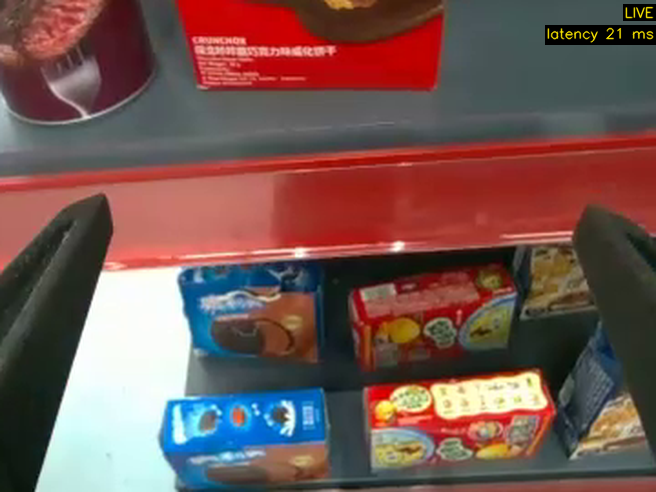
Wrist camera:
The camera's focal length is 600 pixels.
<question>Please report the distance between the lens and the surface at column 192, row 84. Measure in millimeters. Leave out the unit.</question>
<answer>244</answer>
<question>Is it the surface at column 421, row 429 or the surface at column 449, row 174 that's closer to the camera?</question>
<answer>surface at column 449, row 174</answer>
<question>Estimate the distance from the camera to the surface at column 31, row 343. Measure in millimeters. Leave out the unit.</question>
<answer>90</answer>
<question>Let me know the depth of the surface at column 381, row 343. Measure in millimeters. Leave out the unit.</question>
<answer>569</answer>
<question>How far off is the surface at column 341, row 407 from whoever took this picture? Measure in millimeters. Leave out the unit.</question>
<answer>573</answer>
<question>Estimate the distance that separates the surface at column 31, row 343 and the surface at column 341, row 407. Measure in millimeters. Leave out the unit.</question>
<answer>506</answer>
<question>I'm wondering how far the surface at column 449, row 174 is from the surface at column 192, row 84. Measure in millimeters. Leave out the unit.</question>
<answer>110</answer>
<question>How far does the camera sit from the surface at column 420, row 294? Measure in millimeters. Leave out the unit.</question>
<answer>555</answer>
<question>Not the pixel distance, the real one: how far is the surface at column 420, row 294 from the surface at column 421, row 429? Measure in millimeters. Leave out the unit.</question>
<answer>124</answer>
